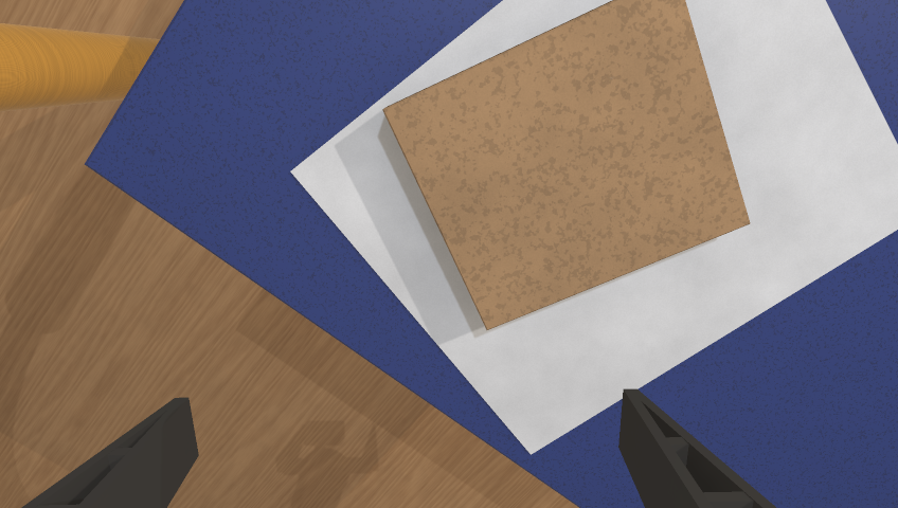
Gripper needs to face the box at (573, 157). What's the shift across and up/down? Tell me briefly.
Shift 0.073 metres to the right and 0.037 metres up.
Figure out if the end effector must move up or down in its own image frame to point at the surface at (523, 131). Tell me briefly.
Up, in its own frame.
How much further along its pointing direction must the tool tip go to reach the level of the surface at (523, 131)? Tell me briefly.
Roughly 0.175 metres ahead of the tips.
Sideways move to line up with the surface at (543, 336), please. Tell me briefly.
Should be 0.069 metres to the right.
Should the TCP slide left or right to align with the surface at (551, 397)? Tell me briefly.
I'm going with right.
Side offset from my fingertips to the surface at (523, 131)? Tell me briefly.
Maybe 0.047 metres to the right.
